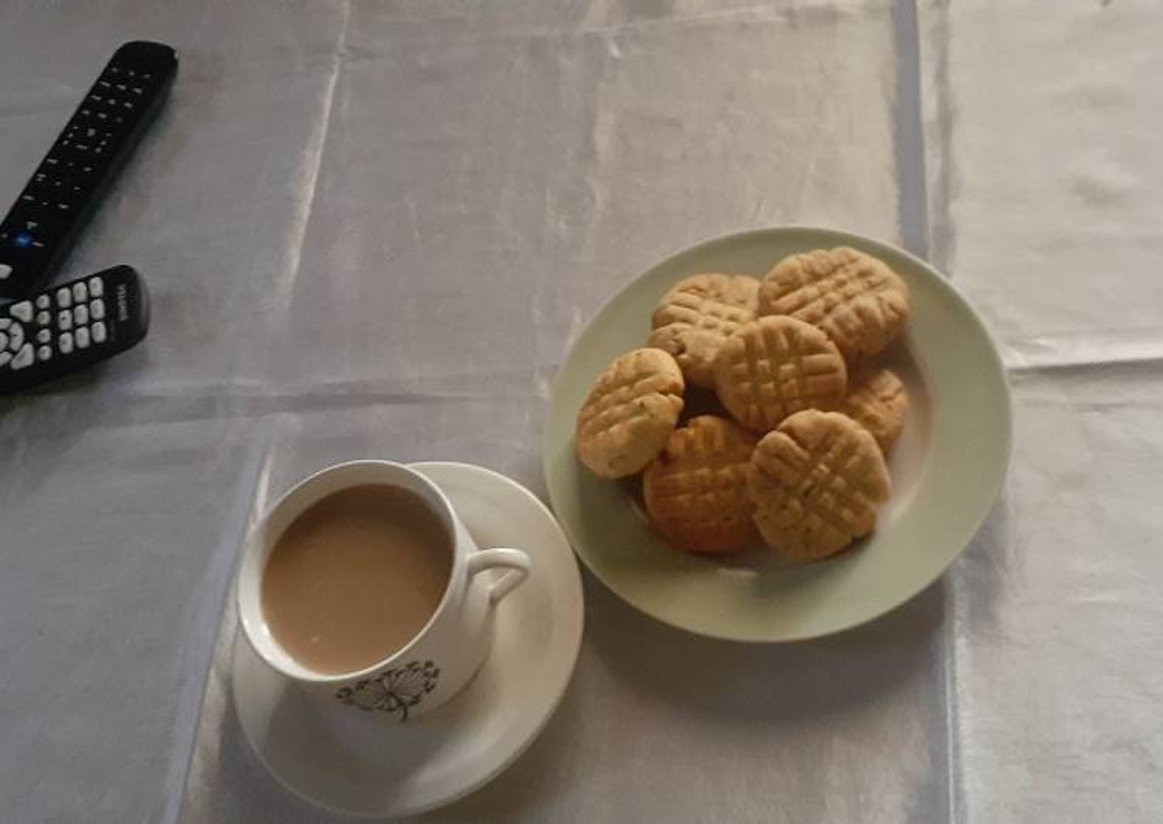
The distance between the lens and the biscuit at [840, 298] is 77.3 centimeters.
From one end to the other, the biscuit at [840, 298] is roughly 6.3 centimeters.
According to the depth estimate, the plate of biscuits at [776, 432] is 72.8 centimeters from the camera.
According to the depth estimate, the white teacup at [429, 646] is 70.3 centimeters from the camera.
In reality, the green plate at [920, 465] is 19.2 centimeters wide.
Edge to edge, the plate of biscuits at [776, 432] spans 19.6 centimeters.
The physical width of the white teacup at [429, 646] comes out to 9.2 centimeters.
